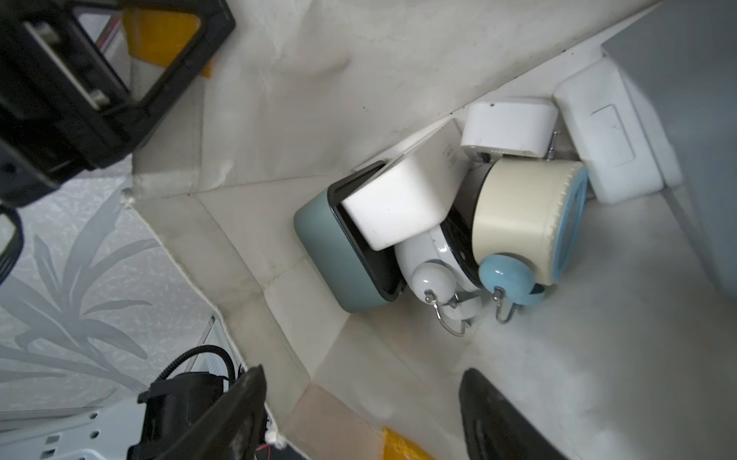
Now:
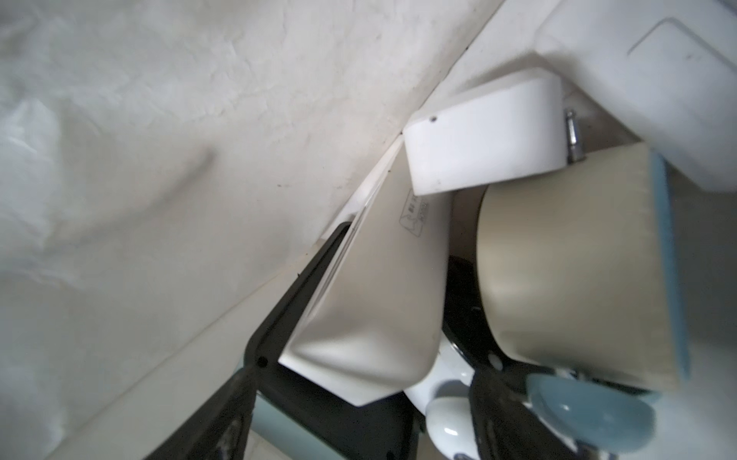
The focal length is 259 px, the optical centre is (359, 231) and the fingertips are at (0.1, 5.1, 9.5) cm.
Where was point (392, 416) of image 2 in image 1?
[389, 274]
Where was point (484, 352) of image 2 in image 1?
[458, 250]
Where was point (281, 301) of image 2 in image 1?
[343, 179]
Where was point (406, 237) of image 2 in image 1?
[441, 164]
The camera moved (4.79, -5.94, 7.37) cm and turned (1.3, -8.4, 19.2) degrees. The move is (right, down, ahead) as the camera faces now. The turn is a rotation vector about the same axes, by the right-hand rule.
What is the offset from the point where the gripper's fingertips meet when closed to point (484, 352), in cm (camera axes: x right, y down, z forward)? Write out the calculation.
Match in image 1: (458, 250)
Lens distortion: small
Without the rotation = (458, 250) rotated by (-1.3, 8.4, -19.2) degrees = (506, 215)
Disparity in y = 215 − 352 = -137 px
Pixels from centre = 215 − 231 = -16 px
Depth = (focal length × move down − pixels from centre × move ahead) ÷ disparity = (259 × (-5.94) − (-16) × 7.37) ÷ (-137) = (-1538.46 − (-117.92)) ÷ (-137) = -1420.54 ÷ (-137) = 10.4 cm
Right of the camera ≈ 5.0 cm
Down from the camera ≈ 4.6 cm
From the fingertips = (right, down, depth) − fingertips = (5.0, 4.6, 10.4) − (0.1, 5.1, 9.5) = (4.9, -0.5, 0.9) cm
Between the fingers? maybe
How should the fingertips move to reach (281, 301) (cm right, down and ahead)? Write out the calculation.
Match in image 1: (343, 179)
Lens distortion: small, but non-square pixels can throw off triangulation
Depth by eye ≈ 13.8 cm
Right of the camera ≈ -4.2 cm
Down from the camera ≈ 3.5 cm
From the fingertips = (right, down, depth) − fingertips = (-4.2, 3.5, 13.8) − (0.1, 5.1, 9.5) = (-4.3, -1.6, 4.3) cm
Between the fingers? no
